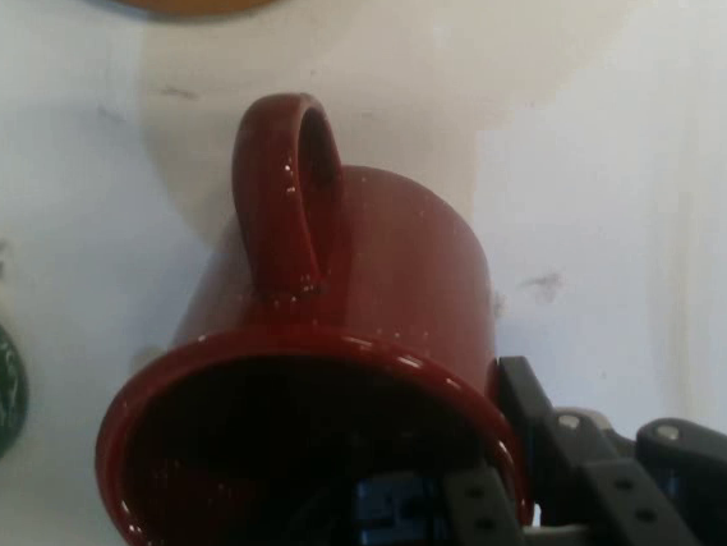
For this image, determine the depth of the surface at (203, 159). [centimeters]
25.9 centimeters
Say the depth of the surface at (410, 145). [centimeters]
25.5 centimeters
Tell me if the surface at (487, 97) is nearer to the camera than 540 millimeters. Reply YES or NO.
YES
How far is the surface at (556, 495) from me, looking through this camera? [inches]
5.2 inches
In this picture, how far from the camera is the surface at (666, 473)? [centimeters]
13.8 centimeters
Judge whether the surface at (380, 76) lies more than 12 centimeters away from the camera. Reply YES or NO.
YES
